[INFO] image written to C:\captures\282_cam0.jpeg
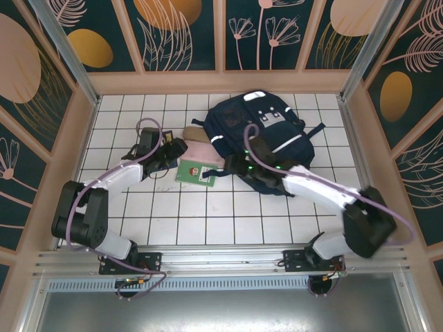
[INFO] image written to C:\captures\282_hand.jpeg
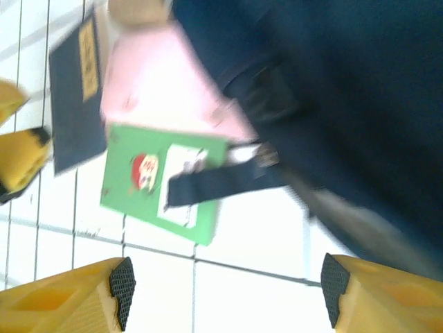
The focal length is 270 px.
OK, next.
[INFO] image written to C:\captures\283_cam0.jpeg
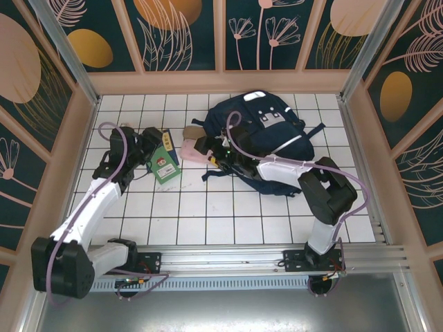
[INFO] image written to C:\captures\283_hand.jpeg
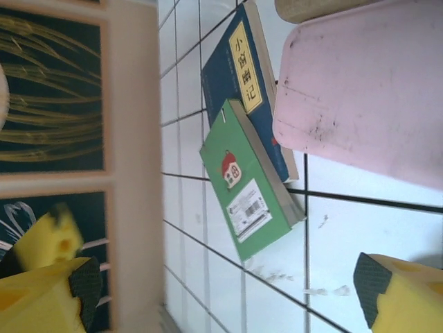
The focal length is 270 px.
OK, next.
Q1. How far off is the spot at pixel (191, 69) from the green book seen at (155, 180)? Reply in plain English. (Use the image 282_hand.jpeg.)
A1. The estimated distance from the spot at pixel (191, 69) to the green book seen at (155, 180) is 0.105 m.

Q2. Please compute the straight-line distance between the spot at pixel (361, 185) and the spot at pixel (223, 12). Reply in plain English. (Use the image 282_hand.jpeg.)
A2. A straight line from the spot at pixel (361, 185) to the spot at pixel (223, 12) would be 0.126 m long.

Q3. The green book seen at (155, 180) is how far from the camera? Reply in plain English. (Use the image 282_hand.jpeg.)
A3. As far as I can tell, the green book seen at (155, 180) is 0.256 m from the camera.

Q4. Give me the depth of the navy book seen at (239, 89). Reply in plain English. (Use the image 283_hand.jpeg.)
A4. The camera is separated from the navy book seen at (239, 89) by 0.293 m.

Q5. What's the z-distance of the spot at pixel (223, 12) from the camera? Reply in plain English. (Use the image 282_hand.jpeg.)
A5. The distance between the camera and the spot at pixel (223, 12) comes out to 0.162 m.

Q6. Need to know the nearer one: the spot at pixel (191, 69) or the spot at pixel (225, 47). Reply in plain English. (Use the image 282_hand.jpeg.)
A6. Of the spot at pixel (191, 69) and the spot at pixel (225, 47), the lower depth value goes to the spot at pixel (225, 47).

